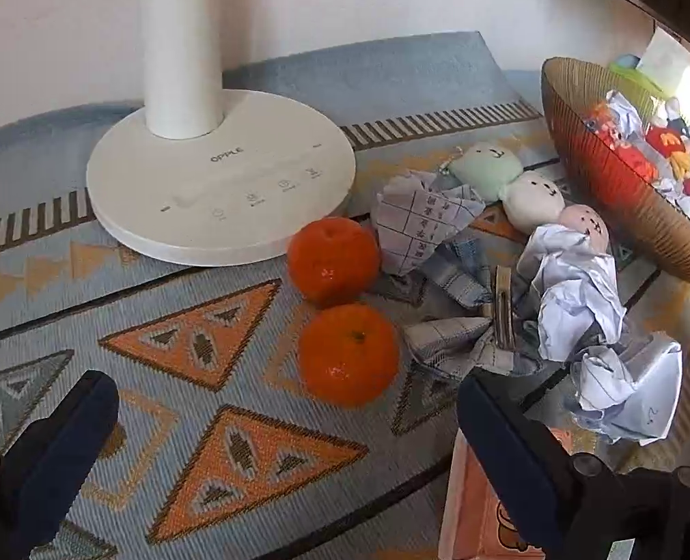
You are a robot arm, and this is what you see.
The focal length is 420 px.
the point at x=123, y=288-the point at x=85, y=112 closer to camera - The point at x=123, y=288.
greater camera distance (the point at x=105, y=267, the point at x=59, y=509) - The point at x=105, y=267.
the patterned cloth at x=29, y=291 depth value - 162 mm.
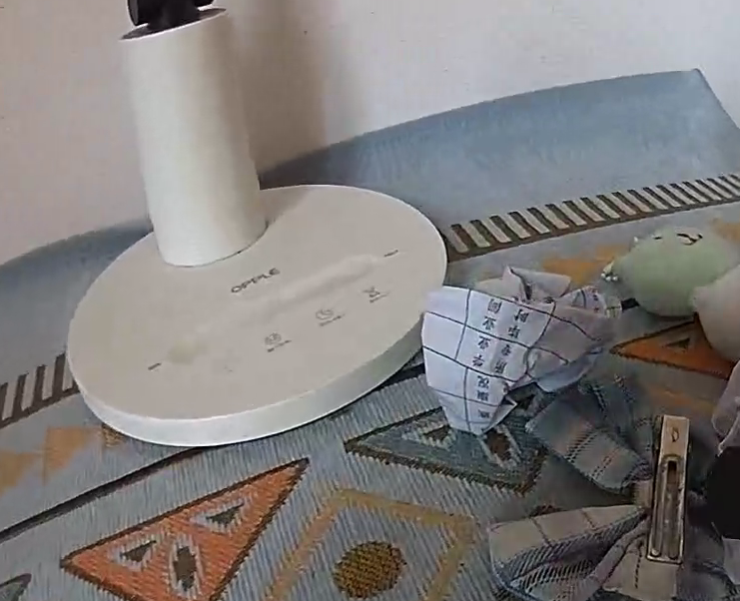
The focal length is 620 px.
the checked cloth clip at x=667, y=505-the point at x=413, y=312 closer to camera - The checked cloth clip at x=667, y=505.
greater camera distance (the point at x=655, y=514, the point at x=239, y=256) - The point at x=239, y=256.
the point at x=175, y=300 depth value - 237 mm.
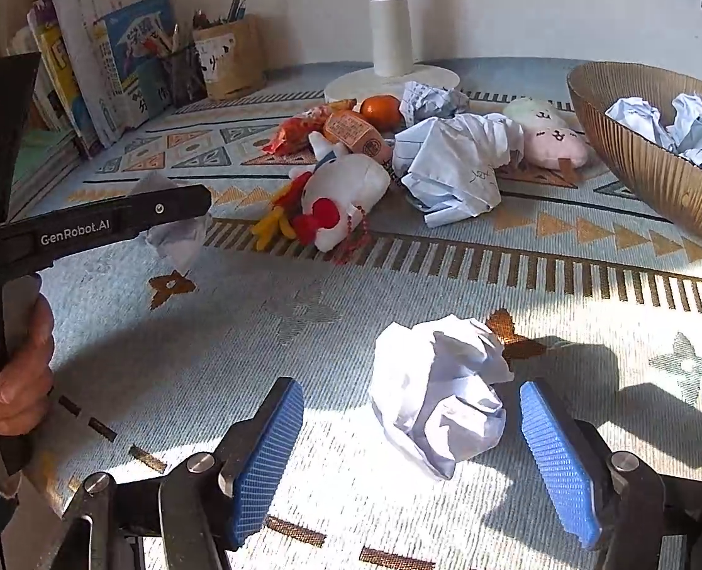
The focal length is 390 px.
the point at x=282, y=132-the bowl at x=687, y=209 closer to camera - The bowl at x=687, y=209.
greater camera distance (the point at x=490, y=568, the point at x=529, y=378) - The point at x=529, y=378.
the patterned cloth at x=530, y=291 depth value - 185 mm.
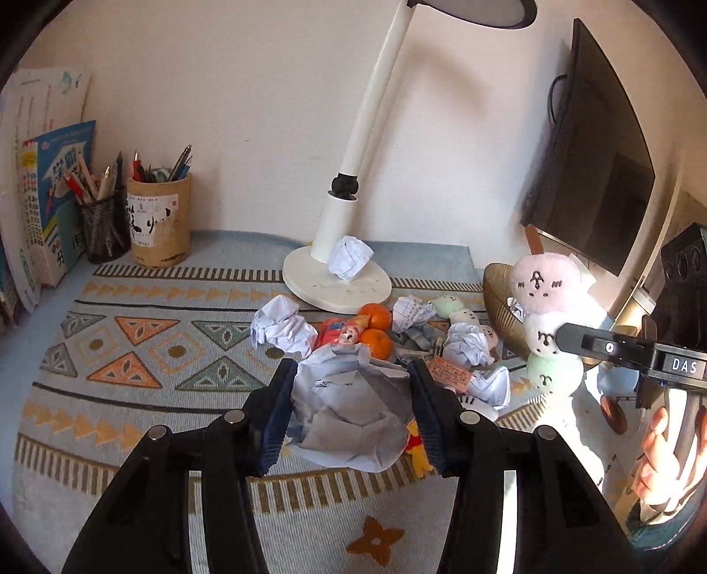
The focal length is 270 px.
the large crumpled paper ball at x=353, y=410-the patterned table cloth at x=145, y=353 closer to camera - The large crumpled paper ball.
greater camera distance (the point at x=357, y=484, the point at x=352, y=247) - The point at x=352, y=247.
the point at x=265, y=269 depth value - 374 mm.
